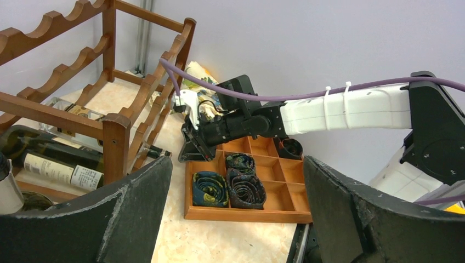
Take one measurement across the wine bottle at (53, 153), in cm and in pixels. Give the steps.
True span ≈ 7.4 cm
Endpoints: (46, 176), (59, 137)
Span in pixels = sqrt((59 - 46)^2 + (176 - 137)^2) = 41 px
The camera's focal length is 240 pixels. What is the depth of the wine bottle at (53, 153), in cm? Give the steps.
Depth = focal length * true span / span in pixels = 240 * 7.4 / 41 = 43.3 cm
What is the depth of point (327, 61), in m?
0.626
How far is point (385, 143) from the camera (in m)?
0.660
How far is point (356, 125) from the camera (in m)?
0.344
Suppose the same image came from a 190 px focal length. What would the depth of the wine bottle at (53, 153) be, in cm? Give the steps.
Depth = focal length * true span / span in pixels = 190 * 7.4 / 41 = 34.3 cm
